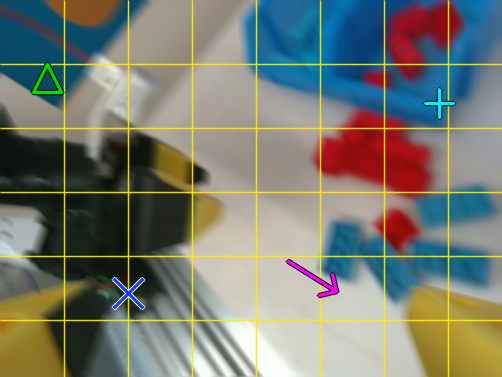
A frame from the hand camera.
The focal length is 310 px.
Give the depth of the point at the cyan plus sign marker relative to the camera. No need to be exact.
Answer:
~0.31 meters
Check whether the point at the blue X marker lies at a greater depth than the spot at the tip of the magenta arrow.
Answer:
Yes
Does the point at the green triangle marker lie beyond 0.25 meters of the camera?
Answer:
Yes
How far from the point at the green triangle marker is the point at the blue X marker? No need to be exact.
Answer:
~0.44 meters
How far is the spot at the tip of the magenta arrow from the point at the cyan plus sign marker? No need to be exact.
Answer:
~0.23 meters
